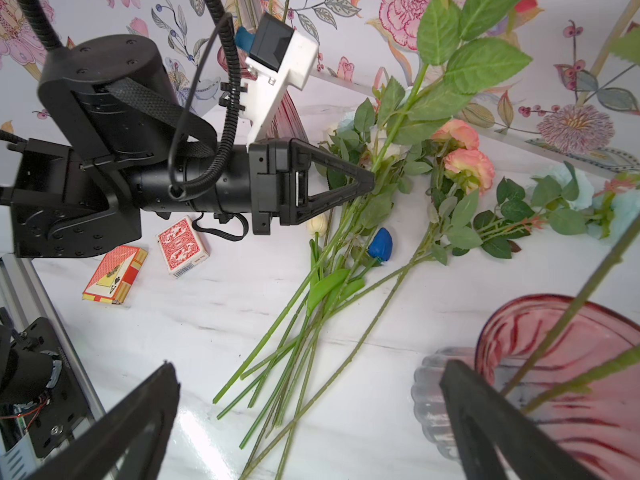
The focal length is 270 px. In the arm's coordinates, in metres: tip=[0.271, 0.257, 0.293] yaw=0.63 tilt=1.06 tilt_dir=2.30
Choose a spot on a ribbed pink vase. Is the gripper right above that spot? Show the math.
Ribbed pink vase: pixel (627, 427)
Where the gripper would land: (347, 411)
Error right in the picture ≈ 0.156 m
Error up in the picture ≈ -0.011 m
Picture right, in the arm's axes = (cos(yaw), sin(yaw)) = (cos(0.63), sin(0.63)) = (0.808, 0.589)
Picture up, in the arm's axes = (-sin(yaw), cos(yaw)) = (-0.589, 0.808)
Move = error right * picture right + error up * picture up = 0.156 * (0.808, 0.589) + (-0.011) * (-0.589, 0.808) = (0.133, 0.083) m
New position = tip + move = (0.271, 0.257) + (0.133, 0.083) = (0.404, 0.340) m
Length of the move = sqrt(0.133^2 + 0.083^2) = 0.157 m
Lined up (within 0.02 m)? 0.157 >= 0.02, so no
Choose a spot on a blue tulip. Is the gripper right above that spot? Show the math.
Blue tulip: pixel (379, 251)
Where the gripper would land: (347, 411)
Error right in the picture ≈ 0.061 m
Error up in the picture ≈ 0.182 m
Picture right, in the arm's axes = (cos(yaw), sin(yaw)) = (cos(0.63), sin(0.63)) = (0.808, 0.589)
Picture up, in the arm's axes = (-sin(yaw), cos(yaw)) = (-0.589, 0.808)
Move = error right * picture right + error up * picture up = 0.061 * (0.808, 0.589) + 0.182 * (-0.589, 0.808) = (-0.058, 0.183) m
New position = tip + move = (0.271, 0.257) + (-0.058, 0.183) = (0.213, 0.440) m
Length of the move = sqrt((-0.058)^2 + 0.183^2) = 0.192 m
Lined up (within 0.02 m)? 0.192 >= 0.02, so no
